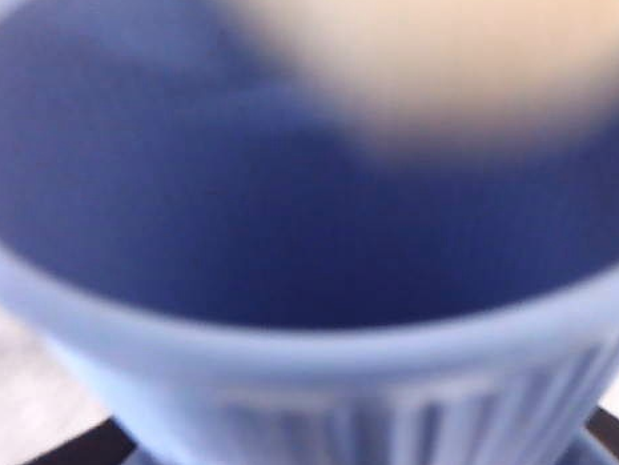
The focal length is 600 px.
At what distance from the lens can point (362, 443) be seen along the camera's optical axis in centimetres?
5.5

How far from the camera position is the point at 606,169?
0.09 metres

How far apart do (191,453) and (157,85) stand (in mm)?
59

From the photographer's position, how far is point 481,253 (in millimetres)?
116

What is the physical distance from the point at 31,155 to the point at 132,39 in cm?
2.6

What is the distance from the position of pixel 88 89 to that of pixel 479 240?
73 millimetres

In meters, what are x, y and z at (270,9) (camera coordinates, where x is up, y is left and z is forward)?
(0.039, 0.007, 0.108)

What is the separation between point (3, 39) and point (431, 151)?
0.235ft

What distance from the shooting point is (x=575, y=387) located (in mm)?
58

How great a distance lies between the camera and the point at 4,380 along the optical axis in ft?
0.55

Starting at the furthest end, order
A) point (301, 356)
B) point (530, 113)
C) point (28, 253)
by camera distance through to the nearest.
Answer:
point (530, 113), point (28, 253), point (301, 356)

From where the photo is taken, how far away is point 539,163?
101 millimetres

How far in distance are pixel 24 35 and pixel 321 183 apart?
0.189 feet

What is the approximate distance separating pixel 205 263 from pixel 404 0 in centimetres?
6.1

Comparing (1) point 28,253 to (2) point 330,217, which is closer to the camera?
(1) point 28,253

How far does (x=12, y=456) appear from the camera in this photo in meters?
0.18

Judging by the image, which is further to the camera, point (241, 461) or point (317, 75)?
point (317, 75)

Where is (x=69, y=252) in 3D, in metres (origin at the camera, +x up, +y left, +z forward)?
(-0.003, 0.032, 0.084)

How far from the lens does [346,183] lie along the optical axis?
12.2 centimetres

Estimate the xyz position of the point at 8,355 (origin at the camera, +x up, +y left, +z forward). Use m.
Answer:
(-0.032, 0.078, 0.164)

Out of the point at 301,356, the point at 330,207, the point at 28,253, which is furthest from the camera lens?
the point at 330,207

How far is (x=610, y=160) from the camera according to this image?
85 mm
